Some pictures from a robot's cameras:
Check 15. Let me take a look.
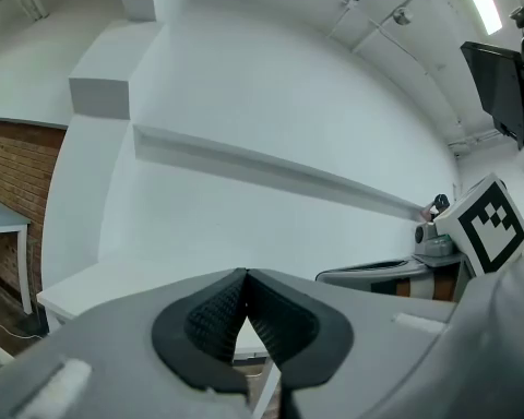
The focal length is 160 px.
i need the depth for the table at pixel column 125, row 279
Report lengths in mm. 528 mm.
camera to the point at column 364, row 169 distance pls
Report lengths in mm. 1149 mm.
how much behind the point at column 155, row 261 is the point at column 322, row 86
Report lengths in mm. 227 mm.
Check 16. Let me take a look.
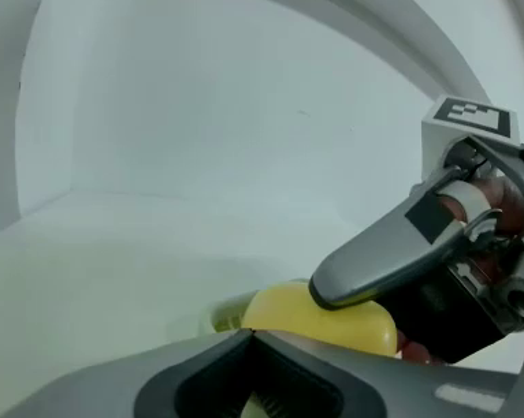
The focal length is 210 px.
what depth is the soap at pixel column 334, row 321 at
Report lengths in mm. 99 mm.
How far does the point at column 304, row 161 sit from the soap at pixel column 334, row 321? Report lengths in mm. 535 mm.
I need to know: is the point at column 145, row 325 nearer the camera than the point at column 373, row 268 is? No.
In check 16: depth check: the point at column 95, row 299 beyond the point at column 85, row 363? Yes.
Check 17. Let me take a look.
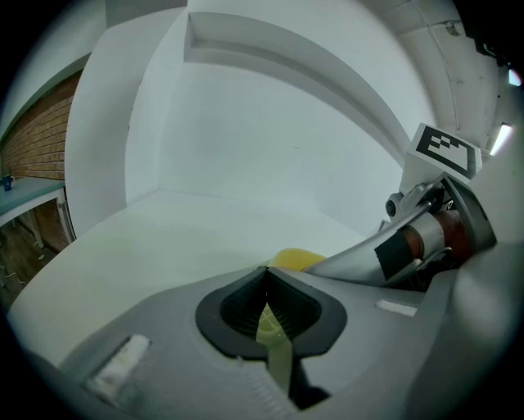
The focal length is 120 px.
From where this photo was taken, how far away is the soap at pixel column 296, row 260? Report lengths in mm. 119 mm.
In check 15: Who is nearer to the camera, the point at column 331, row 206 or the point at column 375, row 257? The point at column 331, row 206.
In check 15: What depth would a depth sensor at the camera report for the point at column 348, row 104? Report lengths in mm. 1131 mm.
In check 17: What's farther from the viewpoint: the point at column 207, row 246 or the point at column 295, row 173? The point at column 295, row 173.
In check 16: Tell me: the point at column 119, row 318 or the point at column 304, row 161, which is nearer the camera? The point at column 119, row 318.
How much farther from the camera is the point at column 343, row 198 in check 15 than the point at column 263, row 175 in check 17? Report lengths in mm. 732 mm.
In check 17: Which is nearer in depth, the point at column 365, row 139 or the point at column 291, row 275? The point at column 291, row 275.
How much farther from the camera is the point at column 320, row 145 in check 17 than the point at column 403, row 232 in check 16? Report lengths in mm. 461 mm.
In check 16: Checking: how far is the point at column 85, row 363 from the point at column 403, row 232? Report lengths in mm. 195 mm.
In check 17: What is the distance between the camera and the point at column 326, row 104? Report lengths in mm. 472 mm.
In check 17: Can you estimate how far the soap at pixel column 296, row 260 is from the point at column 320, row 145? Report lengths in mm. 610 mm.
